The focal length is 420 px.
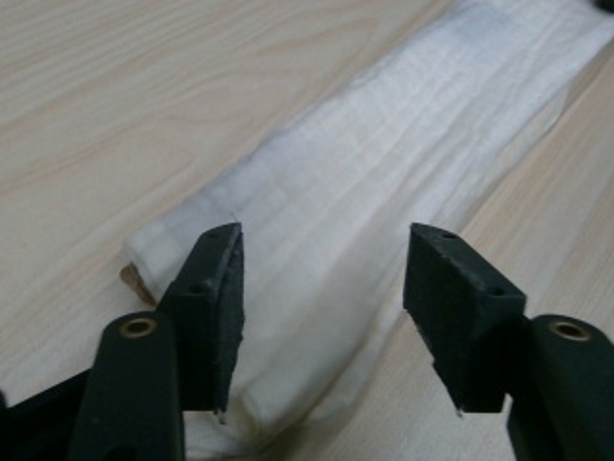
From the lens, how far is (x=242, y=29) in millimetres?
196

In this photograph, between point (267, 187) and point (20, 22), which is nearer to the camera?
point (267, 187)

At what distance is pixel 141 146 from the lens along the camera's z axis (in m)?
0.154

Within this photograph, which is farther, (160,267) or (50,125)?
(50,125)

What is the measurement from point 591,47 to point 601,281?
0.456ft

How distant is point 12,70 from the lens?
0.164 meters

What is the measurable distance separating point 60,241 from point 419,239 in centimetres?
11.1

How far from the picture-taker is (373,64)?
196mm

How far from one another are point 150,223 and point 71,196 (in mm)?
31

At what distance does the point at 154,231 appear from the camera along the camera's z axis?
0.132m

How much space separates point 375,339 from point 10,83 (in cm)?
16.9

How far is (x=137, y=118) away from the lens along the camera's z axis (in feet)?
0.525

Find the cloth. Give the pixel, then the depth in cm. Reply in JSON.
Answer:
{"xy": [382, 193], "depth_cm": 15.5}

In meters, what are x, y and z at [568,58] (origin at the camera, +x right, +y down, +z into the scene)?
(0.133, -0.087, 0.216)

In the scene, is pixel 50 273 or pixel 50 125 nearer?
pixel 50 273

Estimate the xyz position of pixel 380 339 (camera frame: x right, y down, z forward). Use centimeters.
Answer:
(2.3, 3.4, 13.1)

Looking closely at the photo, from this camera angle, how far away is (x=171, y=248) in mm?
119

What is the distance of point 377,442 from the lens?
4.57 inches
